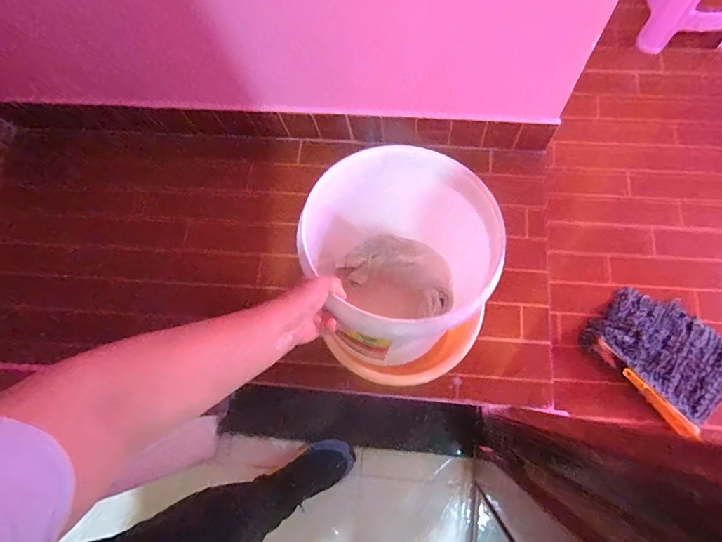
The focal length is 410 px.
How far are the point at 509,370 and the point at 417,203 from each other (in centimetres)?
62.0

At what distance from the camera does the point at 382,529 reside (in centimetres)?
88.2

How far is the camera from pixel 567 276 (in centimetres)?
126.0

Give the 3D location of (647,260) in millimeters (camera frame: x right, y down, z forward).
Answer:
(900, -32, 1213)

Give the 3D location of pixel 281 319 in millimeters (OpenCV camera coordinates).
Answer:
(-81, 51, 436)

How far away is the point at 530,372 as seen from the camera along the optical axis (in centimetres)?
108.1

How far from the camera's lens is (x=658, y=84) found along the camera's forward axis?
1.312 meters

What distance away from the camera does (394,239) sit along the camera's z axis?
82.1 cm

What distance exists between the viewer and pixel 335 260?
2.611 feet

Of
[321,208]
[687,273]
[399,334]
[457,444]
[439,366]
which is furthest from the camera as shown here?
[687,273]

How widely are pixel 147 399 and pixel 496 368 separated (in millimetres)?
974

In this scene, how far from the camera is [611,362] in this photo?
1087 millimetres

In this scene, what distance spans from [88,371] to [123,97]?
119.5 centimetres

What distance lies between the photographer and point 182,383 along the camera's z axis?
33.6 centimetres

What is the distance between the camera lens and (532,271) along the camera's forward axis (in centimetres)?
113.0

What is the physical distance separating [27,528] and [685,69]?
1.831 m

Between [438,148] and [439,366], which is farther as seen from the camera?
[438,148]

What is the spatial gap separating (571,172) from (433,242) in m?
0.796

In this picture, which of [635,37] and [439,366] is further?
[635,37]

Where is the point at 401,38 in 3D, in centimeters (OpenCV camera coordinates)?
(11.2, -62.2, 109.5)

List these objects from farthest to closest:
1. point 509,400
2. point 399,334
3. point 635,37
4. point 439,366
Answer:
point 635,37, point 509,400, point 439,366, point 399,334
